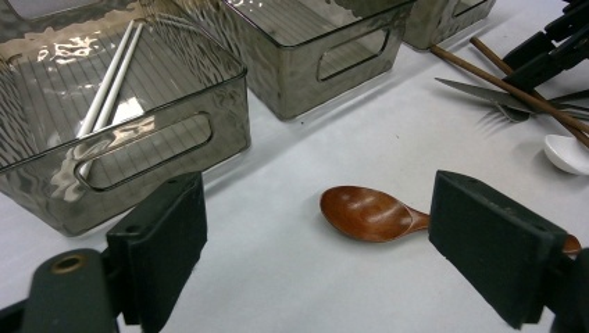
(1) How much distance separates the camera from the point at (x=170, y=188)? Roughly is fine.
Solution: 9 centimetres.
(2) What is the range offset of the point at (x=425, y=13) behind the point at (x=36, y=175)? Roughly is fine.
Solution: 16 centimetres.
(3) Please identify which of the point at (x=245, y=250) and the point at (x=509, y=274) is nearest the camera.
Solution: The point at (x=509, y=274).
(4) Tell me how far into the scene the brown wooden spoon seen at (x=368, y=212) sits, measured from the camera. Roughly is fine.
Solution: 21 centimetres.
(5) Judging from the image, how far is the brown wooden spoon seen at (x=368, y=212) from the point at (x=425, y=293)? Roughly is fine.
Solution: 6 centimetres.
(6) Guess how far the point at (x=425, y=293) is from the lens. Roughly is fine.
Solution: 19 centimetres.
